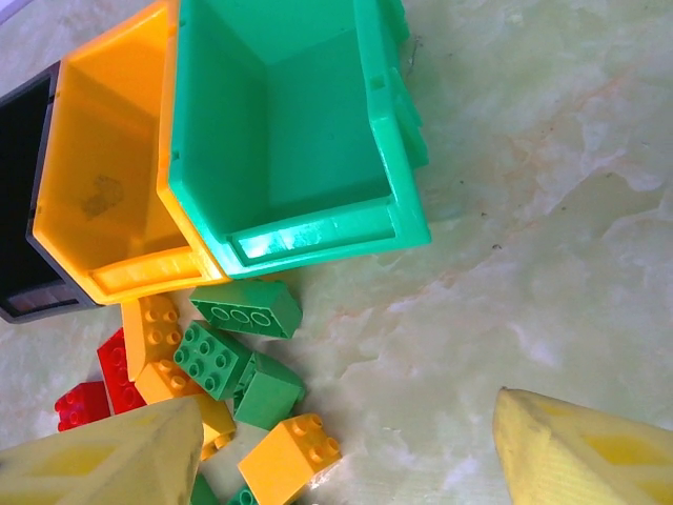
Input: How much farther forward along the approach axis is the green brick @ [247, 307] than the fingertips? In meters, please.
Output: About 0.144 metres
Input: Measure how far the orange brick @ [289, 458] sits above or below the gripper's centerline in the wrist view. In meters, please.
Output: Down: 0.112 metres
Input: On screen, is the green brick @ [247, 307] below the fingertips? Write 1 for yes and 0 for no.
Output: 0
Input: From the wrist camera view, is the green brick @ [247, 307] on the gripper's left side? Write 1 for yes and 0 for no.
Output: 1
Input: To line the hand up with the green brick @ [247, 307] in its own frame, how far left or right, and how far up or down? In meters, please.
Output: Left: 0.058 metres, down: 0.063 metres
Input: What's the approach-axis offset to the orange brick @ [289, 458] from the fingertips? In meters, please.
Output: About 0.078 metres
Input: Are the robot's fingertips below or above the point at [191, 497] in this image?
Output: Above
